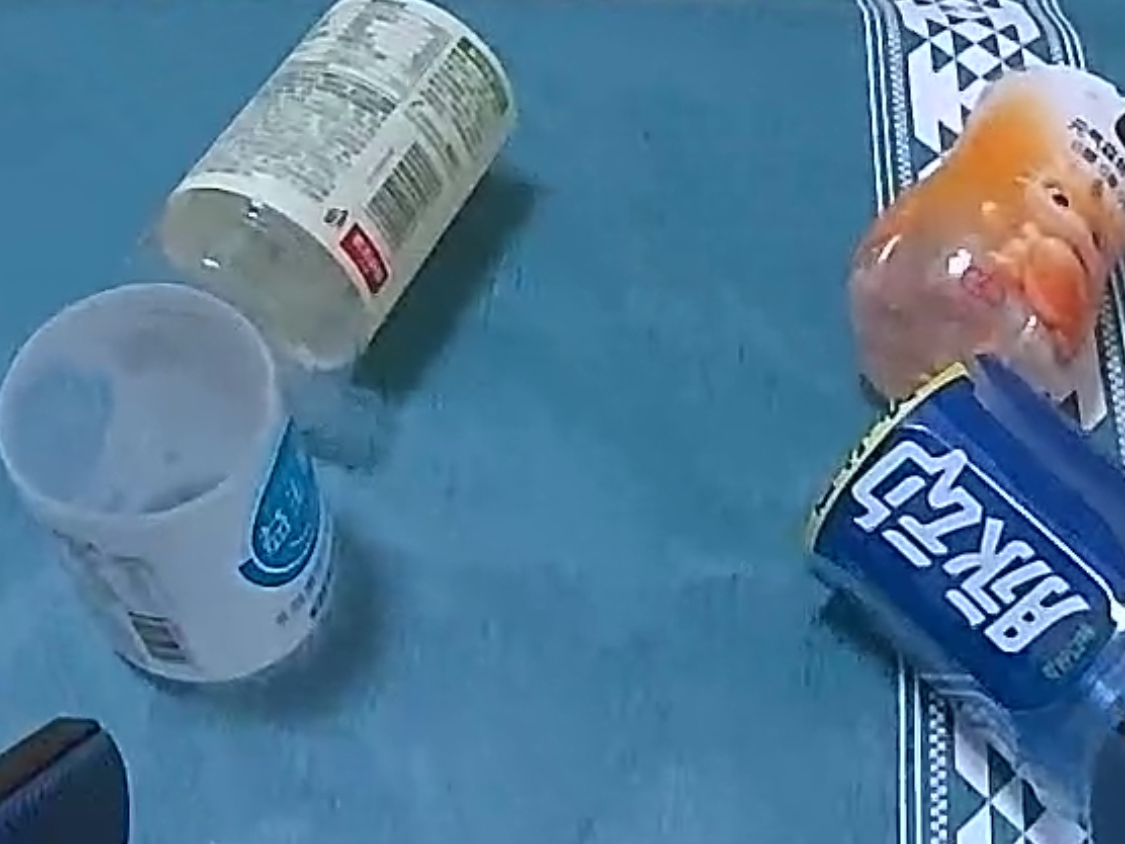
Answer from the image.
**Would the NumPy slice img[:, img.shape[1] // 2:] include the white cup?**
no

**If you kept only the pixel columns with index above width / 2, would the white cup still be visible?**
no

